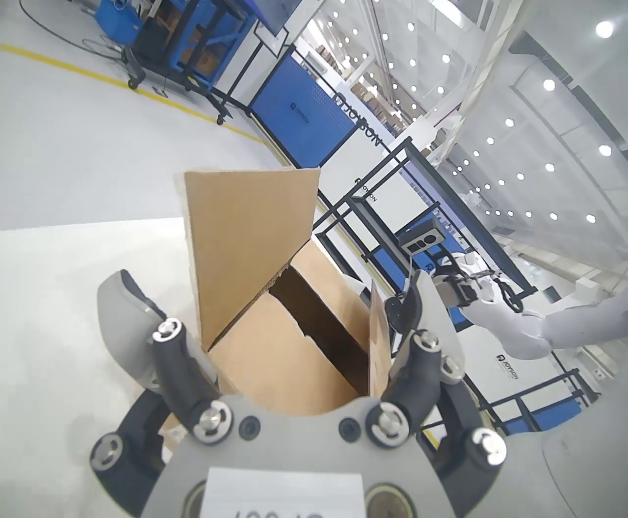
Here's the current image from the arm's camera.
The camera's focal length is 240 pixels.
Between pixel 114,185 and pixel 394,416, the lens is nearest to pixel 394,416.
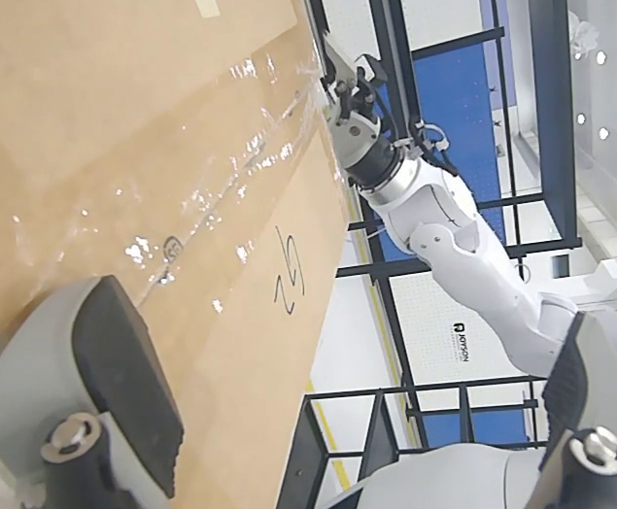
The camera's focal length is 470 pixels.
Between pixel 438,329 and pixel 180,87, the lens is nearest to pixel 180,87.
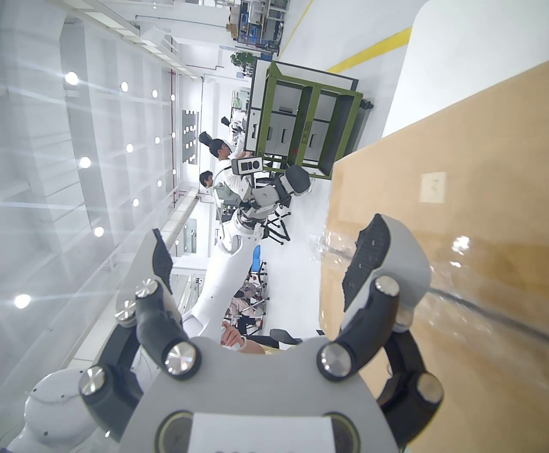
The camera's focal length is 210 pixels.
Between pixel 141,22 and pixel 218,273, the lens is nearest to pixel 218,273.
